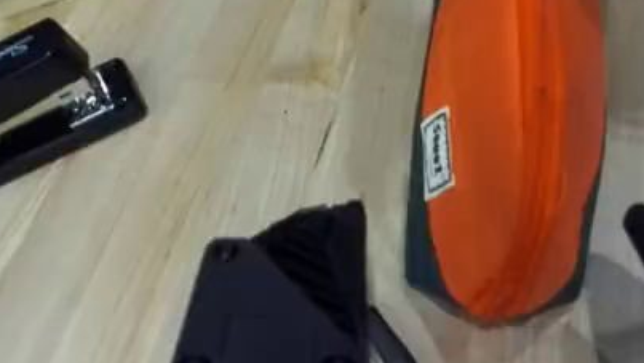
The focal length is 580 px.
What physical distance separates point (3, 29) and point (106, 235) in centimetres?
17.6

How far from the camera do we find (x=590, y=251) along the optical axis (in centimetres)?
25.8

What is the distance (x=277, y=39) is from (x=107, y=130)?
4.27 inches

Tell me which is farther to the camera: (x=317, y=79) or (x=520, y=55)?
(x=317, y=79)

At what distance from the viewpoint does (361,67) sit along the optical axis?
327 millimetres

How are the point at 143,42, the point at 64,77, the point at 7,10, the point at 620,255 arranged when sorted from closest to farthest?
the point at 620,255
the point at 64,77
the point at 143,42
the point at 7,10

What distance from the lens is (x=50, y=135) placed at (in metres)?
0.322

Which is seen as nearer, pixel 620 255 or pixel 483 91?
pixel 483 91

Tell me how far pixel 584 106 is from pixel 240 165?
17.3 centimetres

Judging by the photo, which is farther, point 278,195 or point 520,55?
point 278,195

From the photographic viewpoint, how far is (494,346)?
9.73 inches

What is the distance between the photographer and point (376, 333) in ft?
0.821

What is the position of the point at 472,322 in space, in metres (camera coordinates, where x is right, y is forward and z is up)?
(0.066, 0.253, -0.062)

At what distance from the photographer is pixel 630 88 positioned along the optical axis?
0.961 feet

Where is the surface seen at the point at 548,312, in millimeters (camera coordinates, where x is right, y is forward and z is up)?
(100, 249, -57)

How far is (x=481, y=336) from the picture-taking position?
250 mm

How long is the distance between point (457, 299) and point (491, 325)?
1.37 inches

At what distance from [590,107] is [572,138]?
0.75 inches

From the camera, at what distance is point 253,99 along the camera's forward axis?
329 millimetres

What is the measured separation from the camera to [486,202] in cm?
21.0

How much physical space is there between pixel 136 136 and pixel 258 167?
7.4cm

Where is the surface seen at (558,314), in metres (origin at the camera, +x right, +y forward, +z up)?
(0.103, 0.248, -0.058)

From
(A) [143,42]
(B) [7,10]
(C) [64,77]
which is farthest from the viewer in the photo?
(B) [7,10]
